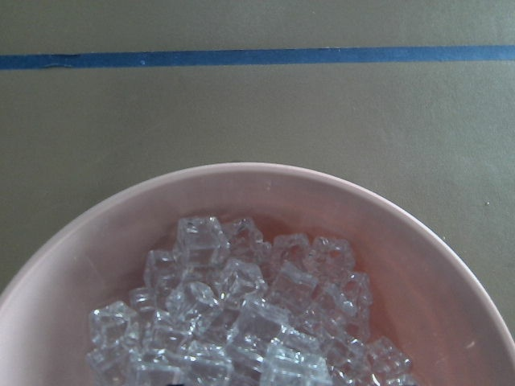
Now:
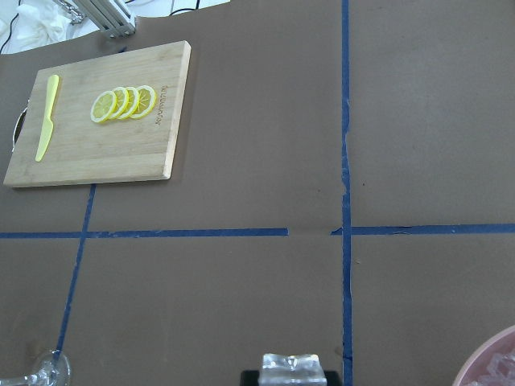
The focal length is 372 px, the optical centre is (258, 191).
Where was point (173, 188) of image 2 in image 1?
out of view
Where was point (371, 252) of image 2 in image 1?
[7, 99]
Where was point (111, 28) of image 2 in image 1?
out of view
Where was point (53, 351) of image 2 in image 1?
out of view
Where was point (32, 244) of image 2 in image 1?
out of view
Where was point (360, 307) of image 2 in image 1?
out of view
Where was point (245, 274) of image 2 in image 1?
out of view
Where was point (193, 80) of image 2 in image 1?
out of view
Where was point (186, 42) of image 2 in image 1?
out of view
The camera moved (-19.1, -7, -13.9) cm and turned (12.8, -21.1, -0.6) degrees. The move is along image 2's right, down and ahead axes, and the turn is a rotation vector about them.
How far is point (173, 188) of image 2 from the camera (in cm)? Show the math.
In image 1: out of view, so can't triangulate
Depth by eye ≈ 54.3 cm
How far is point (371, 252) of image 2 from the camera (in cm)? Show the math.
In image 1: (7, 99)
Lens distortion: small
Corrected for the turn = (7, 99) rotated by (-12.8, 21.1, 0.6) degrees = (177, 190)
Shift in x = 177 − 371 = -194 px
Pixels from centre = 177 − 258 = -81 px
Depth = (focal length × move right − pixels from centre × move ahead) / shift = (372 × (-19.1) − (-81) × (-13.9)) / (-194) = (-7105.2 − 1125.9) / (-194) = -8231.1 / (-194) = 42.4 cm
